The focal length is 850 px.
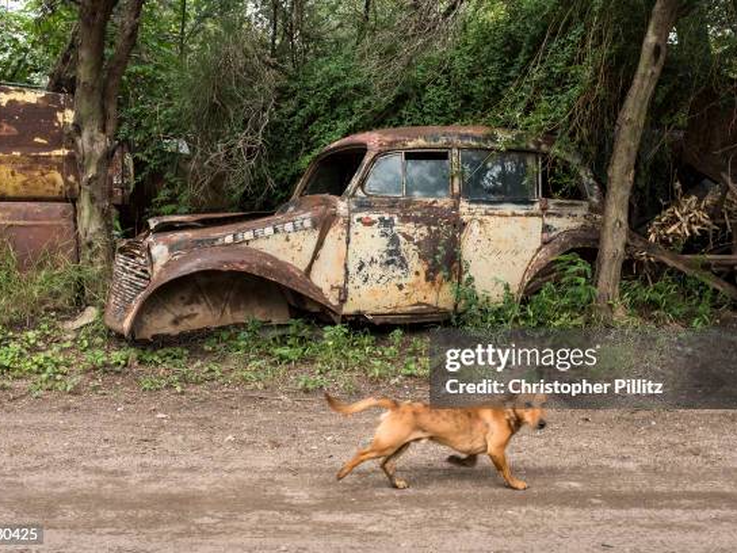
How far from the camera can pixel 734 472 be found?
4.75 m

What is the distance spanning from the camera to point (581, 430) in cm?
561

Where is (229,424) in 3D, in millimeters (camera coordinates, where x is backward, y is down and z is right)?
(-5654, 990, -927)

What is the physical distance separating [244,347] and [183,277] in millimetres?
822

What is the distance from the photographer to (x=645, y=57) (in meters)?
6.75

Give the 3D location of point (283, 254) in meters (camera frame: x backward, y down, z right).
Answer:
(-6.81, -0.18, -0.68)

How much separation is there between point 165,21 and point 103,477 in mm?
8589

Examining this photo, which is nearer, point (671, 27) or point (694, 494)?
point (694, 494)

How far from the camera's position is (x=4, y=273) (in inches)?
295

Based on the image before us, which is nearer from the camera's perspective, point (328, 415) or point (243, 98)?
point (328, 415)

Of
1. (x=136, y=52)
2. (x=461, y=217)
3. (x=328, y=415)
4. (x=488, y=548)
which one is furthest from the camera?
(x=136, y=52)

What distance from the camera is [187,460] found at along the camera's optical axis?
491cm

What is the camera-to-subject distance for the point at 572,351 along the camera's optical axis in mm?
6691

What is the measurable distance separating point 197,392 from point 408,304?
1.87 metres

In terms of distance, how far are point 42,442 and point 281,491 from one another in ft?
5.84

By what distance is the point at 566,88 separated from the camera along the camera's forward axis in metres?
7.67

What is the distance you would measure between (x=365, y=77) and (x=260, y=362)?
3.51 metres

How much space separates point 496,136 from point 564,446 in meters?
3.07

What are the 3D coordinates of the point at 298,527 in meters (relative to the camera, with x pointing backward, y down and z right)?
(-3.85, 1.14, -0.32)

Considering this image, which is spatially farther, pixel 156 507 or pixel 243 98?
pixel 243 98

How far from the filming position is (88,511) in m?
4.06

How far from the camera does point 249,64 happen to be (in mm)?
9379

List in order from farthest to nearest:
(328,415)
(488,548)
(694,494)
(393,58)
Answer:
(393,58) → (328,415) → (694,494) → (488,548)
